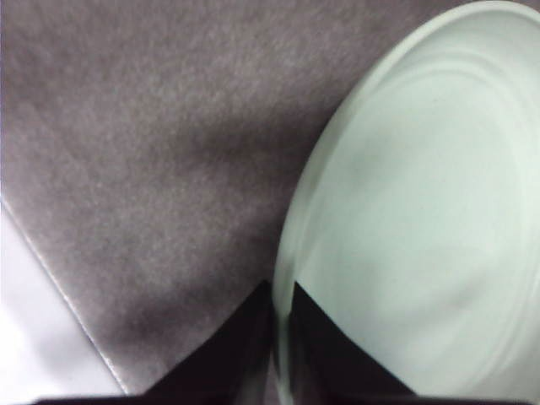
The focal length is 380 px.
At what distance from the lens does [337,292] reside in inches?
5.70

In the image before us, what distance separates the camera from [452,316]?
17.9 cm

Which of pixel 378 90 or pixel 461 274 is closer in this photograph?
pixel 378 90

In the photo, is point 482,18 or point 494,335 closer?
point 482,18

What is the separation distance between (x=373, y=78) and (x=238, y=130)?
2.10 inches

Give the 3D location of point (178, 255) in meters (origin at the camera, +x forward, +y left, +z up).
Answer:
(0.142, 0.037, -0.020)

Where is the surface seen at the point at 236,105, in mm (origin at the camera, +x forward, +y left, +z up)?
(140, 15, 35)

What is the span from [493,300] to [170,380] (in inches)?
6.79

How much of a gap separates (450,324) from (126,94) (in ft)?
0.555

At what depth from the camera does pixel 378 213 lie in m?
0.151

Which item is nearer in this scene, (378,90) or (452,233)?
(378,90)

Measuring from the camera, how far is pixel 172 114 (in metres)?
0.135

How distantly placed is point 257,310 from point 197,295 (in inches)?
2.09

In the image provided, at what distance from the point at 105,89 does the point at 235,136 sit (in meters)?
0.046

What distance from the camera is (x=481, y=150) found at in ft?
0.550

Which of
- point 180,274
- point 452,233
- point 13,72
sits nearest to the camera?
point 13,72

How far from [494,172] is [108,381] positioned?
7.19 inches

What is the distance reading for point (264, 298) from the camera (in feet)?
0.359

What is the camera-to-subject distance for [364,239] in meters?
0.150

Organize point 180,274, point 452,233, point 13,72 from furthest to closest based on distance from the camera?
1. point 452,233
2. point 180,274
3. point 13,72

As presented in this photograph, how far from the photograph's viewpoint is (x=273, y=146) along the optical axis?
0.147 m

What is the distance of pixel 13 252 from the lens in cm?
12.4

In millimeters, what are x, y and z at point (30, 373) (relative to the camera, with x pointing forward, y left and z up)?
(131, 85, -59)
